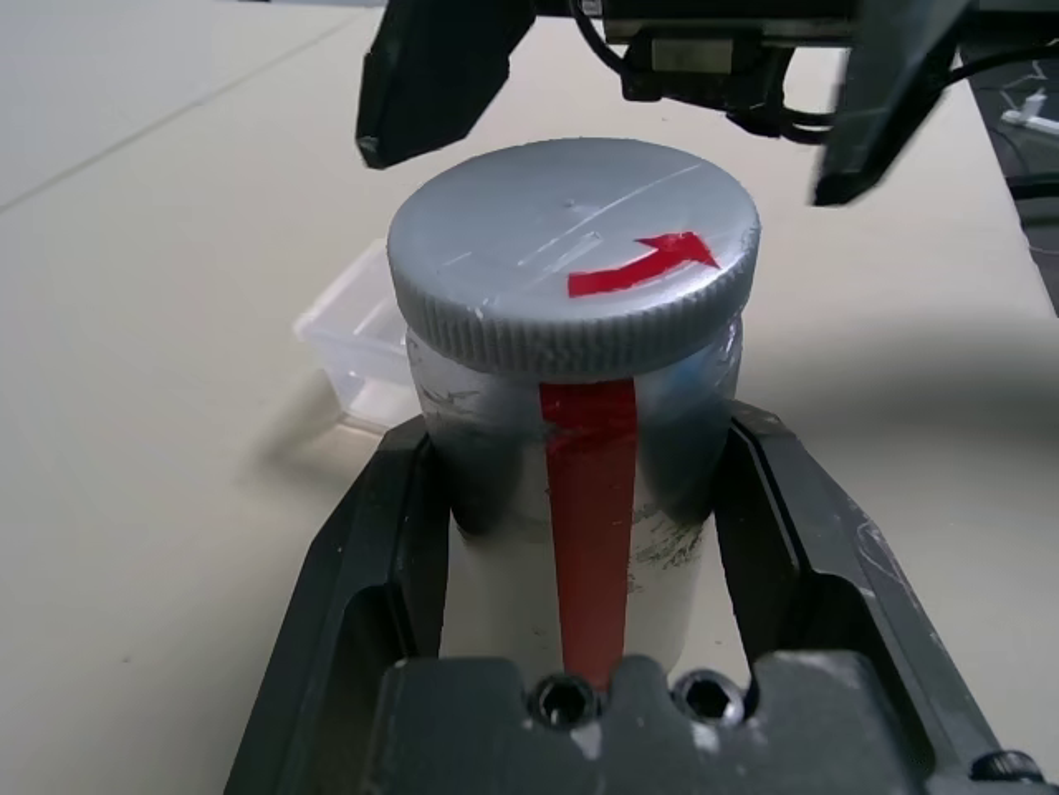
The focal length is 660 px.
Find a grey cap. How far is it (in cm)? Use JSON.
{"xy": [579, 257], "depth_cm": 8.0}
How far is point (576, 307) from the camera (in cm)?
7.4
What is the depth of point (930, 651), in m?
0.068
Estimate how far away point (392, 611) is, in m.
0.081
